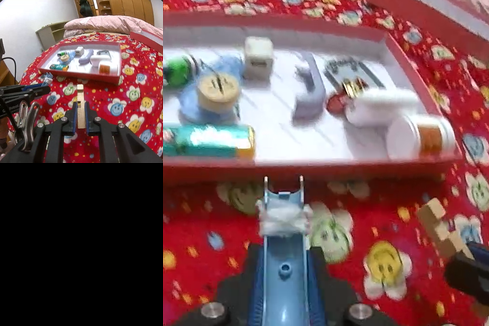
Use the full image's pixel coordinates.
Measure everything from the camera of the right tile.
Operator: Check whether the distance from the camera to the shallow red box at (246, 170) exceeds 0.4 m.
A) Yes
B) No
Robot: B
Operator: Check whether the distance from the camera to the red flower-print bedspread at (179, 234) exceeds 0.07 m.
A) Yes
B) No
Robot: A
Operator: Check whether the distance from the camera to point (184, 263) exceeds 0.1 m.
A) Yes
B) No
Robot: A
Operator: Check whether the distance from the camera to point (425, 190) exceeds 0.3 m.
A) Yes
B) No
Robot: B
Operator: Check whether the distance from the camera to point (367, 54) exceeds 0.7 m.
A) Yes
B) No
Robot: B
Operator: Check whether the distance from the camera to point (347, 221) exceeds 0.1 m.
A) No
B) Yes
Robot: B
